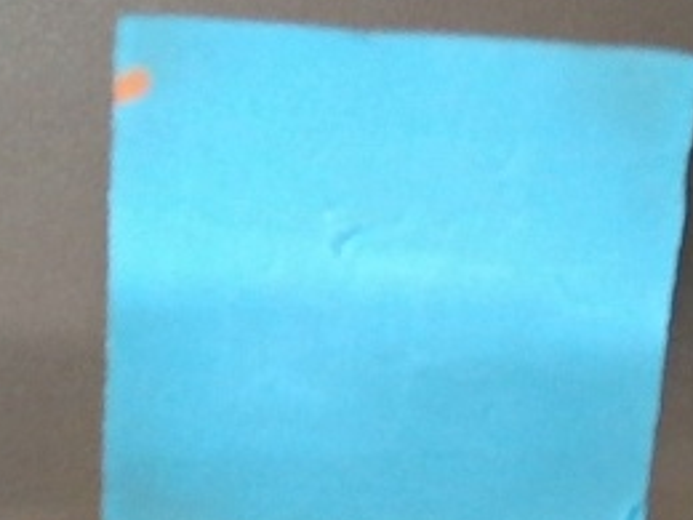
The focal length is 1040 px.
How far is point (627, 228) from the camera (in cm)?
10.6
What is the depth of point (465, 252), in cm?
10.7
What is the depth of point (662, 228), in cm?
10.6
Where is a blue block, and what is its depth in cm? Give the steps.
Pixel: (393, 273)
Edge pixels: (110, 282), (666, 320)
Size in the image = sqrt((666 - 110)^2 + (320 - 282)^2) = 557 px
Actual size ≈ 5.8 cm
Distance = focal length * actual size / size in the image = 1040 * 5.8 / 557 = 10.8 cm
